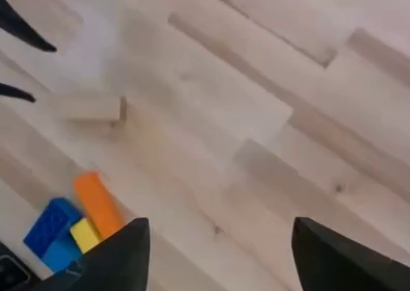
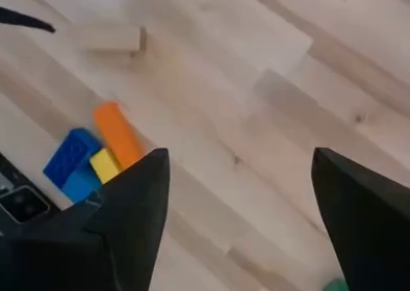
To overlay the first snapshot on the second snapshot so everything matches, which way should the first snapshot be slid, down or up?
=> up
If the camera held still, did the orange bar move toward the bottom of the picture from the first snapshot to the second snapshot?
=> no
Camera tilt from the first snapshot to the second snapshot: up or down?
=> down
